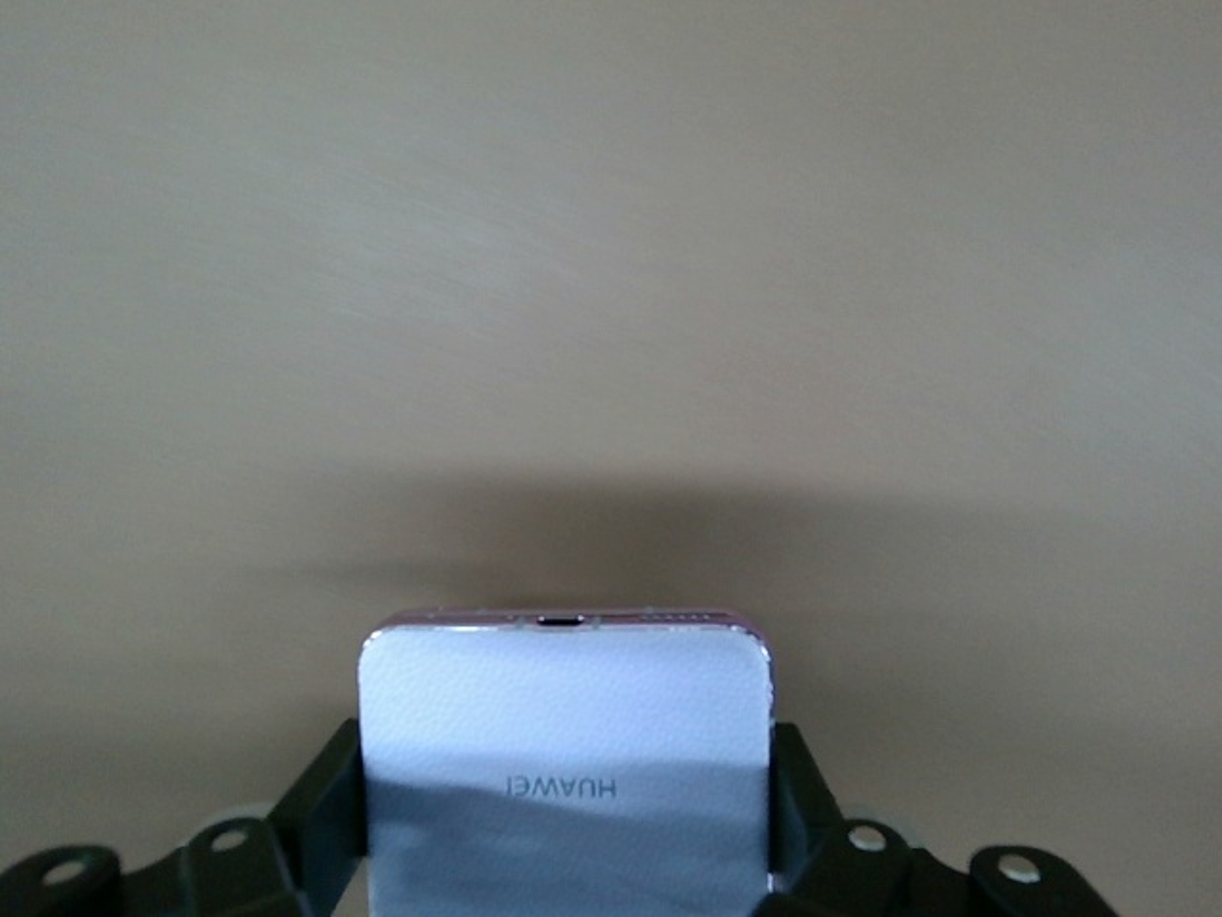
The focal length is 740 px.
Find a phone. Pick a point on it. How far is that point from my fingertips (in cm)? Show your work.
Where the fingertips would meet: pixel (570, 746), depth ≈ 16.4 cm
Phone: pixel (566, 763), depth ≈ 13.0 cm
Ahead = object depth - fingertip depth = 13.0 - 16.4 = -3.4 cm
Right of the fingertips ≈ 0.1 cm
Down from the fingertips ≈ -1.0 cm
Straight-line distance = √(ahead² + right² + down²) = √((-3.4)² + 0.1² + (-1.0)²) = 3.5 cm
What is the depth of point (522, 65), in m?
0.181
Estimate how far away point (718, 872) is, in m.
0.130
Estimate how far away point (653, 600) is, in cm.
20.0
